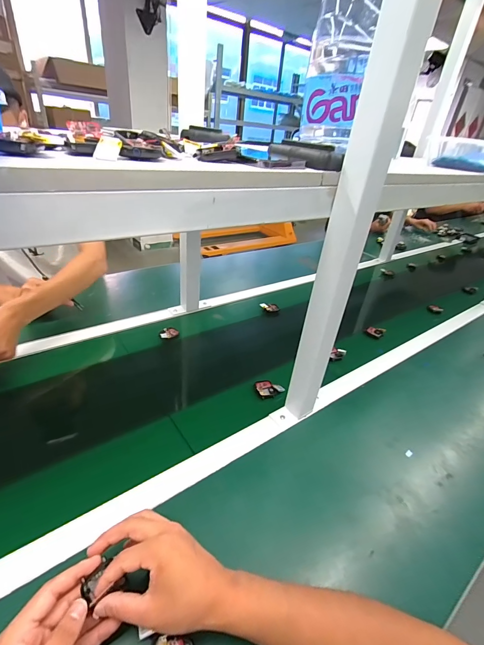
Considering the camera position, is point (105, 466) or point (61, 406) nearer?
point (105, 466)

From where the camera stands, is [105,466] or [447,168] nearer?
[105,466]

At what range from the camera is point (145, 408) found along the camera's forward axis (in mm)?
1307

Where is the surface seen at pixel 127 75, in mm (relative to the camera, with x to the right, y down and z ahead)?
(-749, -1613, 2042)

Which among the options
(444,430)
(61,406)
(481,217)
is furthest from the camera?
(481,217)

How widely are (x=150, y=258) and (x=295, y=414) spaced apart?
7.149 feet

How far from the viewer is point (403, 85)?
0.320 metres

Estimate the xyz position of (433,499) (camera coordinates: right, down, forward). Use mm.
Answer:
(287, 265, 469)

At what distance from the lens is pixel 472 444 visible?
21.85 inches

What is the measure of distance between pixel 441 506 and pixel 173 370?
103.4 cm

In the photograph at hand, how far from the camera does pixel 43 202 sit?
0.226 meters

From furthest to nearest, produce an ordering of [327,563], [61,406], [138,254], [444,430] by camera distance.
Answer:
[138,254]
[61,406]
[444,430]
[327,563]

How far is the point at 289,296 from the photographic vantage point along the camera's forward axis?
0.881m

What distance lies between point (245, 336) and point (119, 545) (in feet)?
2.054

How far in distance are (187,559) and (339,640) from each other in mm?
151

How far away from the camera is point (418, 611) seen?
0.367 m

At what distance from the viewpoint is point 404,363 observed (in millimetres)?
745

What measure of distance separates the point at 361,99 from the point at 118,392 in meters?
1.232

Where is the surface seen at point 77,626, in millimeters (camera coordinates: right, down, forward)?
(-148, 274, 282)

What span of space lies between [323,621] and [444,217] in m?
2.406

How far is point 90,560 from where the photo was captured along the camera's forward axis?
0.314m

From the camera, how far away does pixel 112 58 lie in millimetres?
2040

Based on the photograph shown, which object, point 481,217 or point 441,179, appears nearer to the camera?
point 441,179
